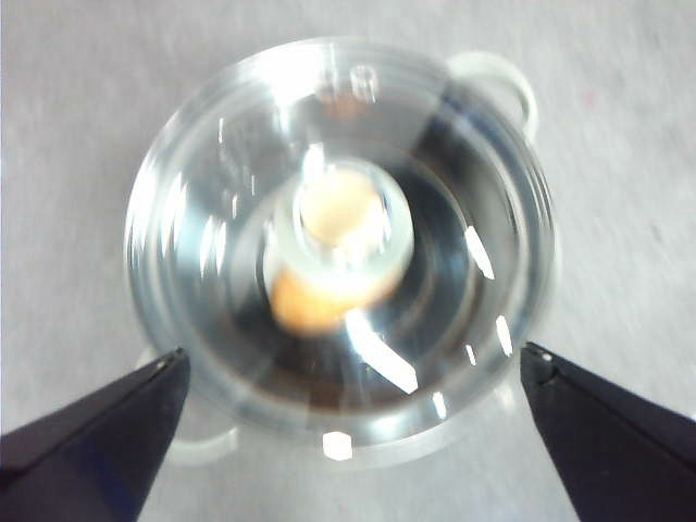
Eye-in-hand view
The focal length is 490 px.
Input: Which is closer to the camera if you compare the orange-brown potato at (306, 309) and the knob at (338, 234)?
Output: knob
Input: I'd like to know which is nearer the camera: pixel (385, 241) or the lid at (196, 219).
Output: pixel (385, 241)
Input: Compare pixel (210, 393) with pixel (61, 310): which one is closer to the camera?
Output: pixel (210, 393)
